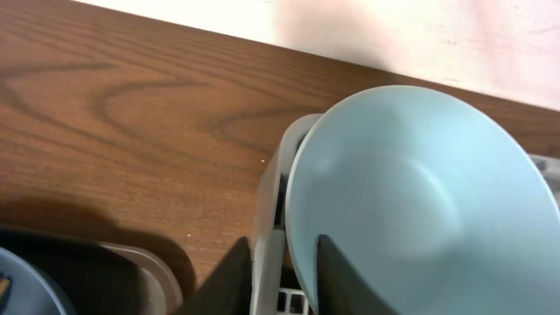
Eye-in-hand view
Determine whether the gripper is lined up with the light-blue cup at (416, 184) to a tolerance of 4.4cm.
No
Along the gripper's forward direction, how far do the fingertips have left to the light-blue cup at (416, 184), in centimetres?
4.8cm
